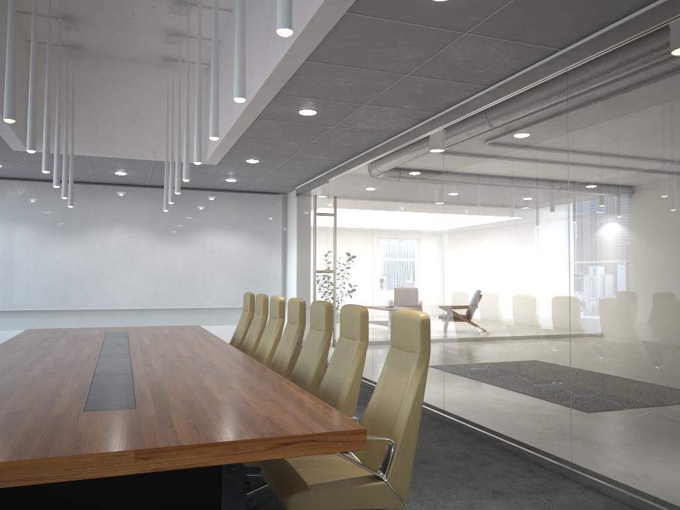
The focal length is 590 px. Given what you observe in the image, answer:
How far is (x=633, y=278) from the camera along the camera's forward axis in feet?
13.8

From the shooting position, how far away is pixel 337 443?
108 inches

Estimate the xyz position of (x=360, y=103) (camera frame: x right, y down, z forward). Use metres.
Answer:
(0.22, -1.64, 6.39)

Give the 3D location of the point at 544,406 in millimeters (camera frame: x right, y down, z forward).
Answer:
(1753, 1303, 5056)

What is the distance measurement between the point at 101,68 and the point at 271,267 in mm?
5439

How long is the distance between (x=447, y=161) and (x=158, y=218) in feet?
24.3

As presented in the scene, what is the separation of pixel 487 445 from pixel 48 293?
914 cm

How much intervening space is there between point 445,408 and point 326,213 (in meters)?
4.88

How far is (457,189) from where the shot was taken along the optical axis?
253 inches

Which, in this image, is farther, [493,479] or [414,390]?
[493,479]

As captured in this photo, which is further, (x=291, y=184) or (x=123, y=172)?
(x=291, y=184)

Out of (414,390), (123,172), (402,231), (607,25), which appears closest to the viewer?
(414,390)

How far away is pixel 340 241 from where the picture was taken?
9825 mm

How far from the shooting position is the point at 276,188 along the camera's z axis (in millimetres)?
12506

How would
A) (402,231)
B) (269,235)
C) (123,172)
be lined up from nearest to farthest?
(402,231) < (123,172) < (269,235)

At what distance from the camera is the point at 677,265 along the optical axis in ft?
12.7

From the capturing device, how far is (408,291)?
748cm

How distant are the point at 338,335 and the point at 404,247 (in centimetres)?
280

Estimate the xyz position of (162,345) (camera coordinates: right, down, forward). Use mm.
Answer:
(-1862, 950, 6172)

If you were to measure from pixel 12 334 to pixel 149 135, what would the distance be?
5172 millimetres

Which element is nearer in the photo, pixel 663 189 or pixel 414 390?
pixel 414 390

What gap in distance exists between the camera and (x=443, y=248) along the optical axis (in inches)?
264

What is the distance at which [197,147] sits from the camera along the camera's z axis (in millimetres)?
5248
